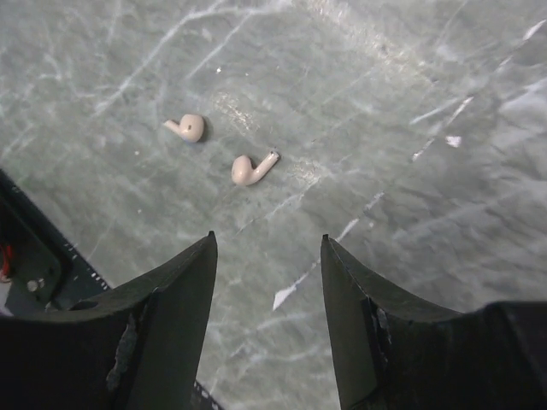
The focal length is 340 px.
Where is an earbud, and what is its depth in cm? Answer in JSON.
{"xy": [244, 175], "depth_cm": 20.6}
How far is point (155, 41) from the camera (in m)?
0.223
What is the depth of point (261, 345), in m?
0.239
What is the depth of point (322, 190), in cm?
20.0
